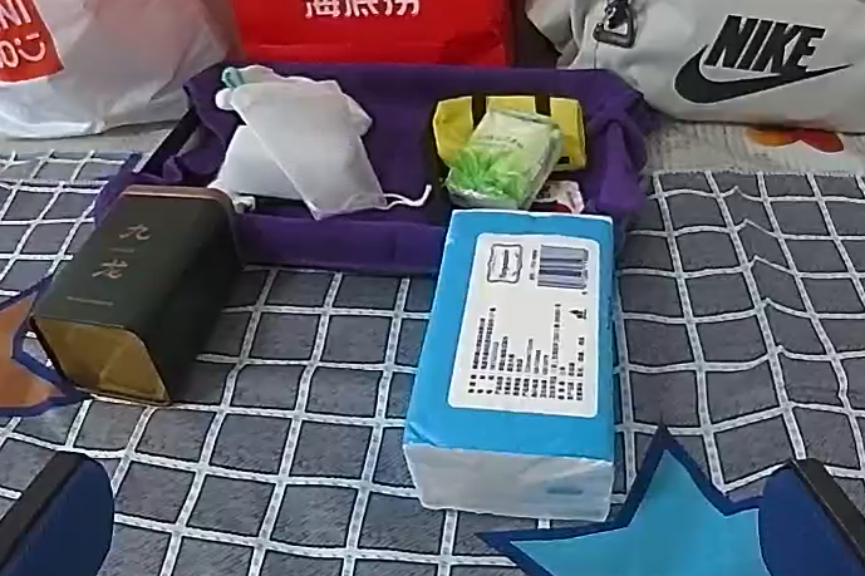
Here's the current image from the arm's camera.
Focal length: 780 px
Q: Compute the depth of the grey Nike bag in camera coordinates.
Options: 53.6 centimeters | 100.5 centimeters
A: 53.6 centimeters
Q: What width must the gripper clear to close on the blue tissue pack?
Options: 20.4 centimeters | 13.4 centimeters | 8.8 centimeters
A: 8.8 centimeters
Q: What depth does the camera see the blue tissue pack at?
Options: 218.7 centimeters | 62.6 centimeters | 117.0 centimeters | 33.5 centimeters
A: 33.5 centimeters
